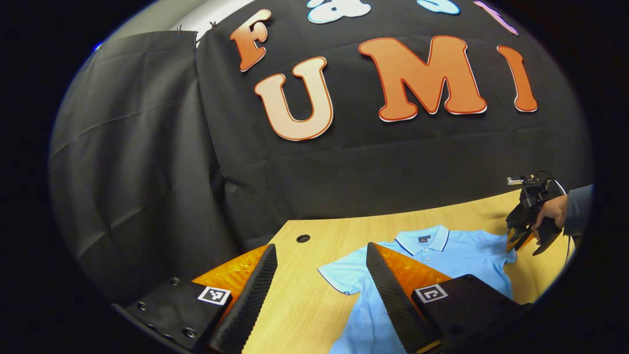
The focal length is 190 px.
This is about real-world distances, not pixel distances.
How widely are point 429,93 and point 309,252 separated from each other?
690mm

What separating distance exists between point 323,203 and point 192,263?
70.5 cm

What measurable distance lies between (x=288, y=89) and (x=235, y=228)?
0.720 m

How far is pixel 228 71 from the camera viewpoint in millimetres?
636

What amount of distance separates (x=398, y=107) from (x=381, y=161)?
217 millimetres

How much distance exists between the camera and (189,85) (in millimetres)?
635

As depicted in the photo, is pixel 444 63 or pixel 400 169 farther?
pixel 400 169

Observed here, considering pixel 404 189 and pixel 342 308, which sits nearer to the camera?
pixel 342 308

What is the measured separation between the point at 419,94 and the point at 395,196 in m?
0.411

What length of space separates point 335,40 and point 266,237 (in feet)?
3.120

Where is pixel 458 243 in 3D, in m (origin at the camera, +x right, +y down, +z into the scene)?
(0.407, 0.217, 0.367)

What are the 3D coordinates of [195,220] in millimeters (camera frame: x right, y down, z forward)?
(-528, 219, 662)

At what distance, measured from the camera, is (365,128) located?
55.1 cm

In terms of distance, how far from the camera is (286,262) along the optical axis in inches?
20.95

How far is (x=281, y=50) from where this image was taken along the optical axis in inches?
20.85

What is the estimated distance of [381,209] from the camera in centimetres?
65.8

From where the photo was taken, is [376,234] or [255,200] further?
[255,200]

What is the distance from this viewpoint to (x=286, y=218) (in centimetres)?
81.7

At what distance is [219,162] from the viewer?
761 millimetres

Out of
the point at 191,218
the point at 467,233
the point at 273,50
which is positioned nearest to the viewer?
the point at 467,233

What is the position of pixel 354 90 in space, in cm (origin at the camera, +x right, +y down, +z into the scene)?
(12.6, -31.0, 50.8)

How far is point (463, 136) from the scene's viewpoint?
0.439 meters

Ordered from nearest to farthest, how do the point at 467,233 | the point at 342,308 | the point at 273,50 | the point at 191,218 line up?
the point at 342,308, the point at 467,233, the point at 273,50, the point at 191,218
